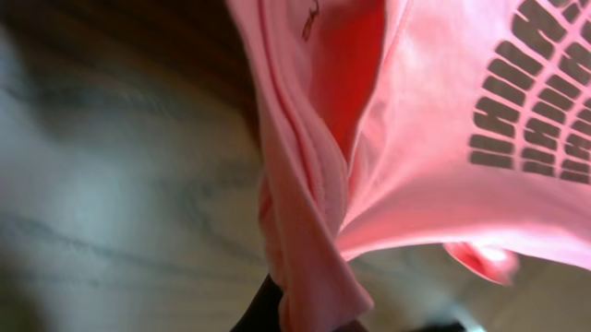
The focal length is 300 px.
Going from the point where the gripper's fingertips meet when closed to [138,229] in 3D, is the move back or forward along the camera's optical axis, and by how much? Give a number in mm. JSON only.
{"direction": "forward", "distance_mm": 24}

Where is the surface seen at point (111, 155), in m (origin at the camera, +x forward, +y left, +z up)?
(0.099, 0.062, 0.004)

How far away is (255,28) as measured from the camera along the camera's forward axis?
10.0cm

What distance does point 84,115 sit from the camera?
0.089 m

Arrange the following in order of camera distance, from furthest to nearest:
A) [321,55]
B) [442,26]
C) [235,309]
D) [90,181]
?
[235,309] > [442,26] > [321,55] > [90,181]

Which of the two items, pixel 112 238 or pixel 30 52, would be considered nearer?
pixel 30 52

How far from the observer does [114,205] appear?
109mm

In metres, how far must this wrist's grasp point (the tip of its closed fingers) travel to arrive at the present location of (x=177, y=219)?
0.060

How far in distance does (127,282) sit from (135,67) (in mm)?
95

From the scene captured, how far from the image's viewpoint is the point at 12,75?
0.249 ft

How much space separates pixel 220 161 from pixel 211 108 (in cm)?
2.4

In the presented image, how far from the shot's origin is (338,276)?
0.241 feet

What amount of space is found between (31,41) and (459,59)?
182mm

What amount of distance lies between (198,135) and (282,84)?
36mm

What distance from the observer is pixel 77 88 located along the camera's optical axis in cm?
8.4

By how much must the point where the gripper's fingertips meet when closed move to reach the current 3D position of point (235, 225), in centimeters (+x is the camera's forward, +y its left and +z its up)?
(5.1, 2.9, 0.5)

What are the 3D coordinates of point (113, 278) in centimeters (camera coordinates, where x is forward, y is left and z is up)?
(12.6, 7.9, -4.8)

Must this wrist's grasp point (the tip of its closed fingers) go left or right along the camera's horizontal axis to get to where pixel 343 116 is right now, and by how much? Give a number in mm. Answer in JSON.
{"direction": "right", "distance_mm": 22}

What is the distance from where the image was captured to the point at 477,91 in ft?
0.608

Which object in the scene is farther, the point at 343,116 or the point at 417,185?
the point at 417,185

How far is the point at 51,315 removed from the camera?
12.1 cm

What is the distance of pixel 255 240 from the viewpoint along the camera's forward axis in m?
0.159

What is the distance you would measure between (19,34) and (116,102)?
2.6cm

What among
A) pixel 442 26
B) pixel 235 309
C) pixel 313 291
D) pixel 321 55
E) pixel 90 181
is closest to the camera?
pixel 313 291

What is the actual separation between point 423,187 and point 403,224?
28 mm

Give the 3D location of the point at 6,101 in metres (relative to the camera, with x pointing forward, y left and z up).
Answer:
(0.078, 0.077, 0.017)

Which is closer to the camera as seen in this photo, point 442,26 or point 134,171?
point 134,171
